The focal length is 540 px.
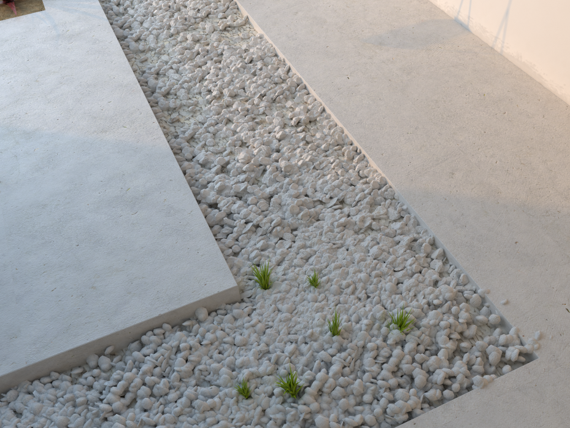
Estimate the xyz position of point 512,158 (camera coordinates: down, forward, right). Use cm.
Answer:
(-25, 250, 105)

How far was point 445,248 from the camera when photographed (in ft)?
7.10

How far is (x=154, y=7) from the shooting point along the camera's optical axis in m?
3.74

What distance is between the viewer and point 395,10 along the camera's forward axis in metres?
3.51

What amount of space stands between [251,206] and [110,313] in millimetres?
743

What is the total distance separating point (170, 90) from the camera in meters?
3.09

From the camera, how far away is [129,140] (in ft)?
8.68

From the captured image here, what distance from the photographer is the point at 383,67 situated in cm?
307

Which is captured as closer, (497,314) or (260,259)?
(497,314)

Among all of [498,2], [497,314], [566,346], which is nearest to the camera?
[566,346]

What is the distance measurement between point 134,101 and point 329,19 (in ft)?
4.48

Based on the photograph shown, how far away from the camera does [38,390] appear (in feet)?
6.03

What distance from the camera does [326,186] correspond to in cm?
245

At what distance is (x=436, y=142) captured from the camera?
103 inches

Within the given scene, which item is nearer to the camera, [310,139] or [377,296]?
[377,296]

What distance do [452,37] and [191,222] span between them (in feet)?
6.55

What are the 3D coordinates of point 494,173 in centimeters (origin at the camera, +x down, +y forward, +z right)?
(-18, 244, 94)

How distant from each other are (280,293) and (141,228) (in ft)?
2.13

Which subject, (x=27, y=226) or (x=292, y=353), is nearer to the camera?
(x=292, y=353)

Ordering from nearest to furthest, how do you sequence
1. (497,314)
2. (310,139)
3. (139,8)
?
(497,314), (310,139), (139,8)

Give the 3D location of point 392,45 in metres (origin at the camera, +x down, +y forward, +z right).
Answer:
(-0.97, 3.23, 0.62)

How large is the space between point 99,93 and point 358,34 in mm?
1529

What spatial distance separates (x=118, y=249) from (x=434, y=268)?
1.26m
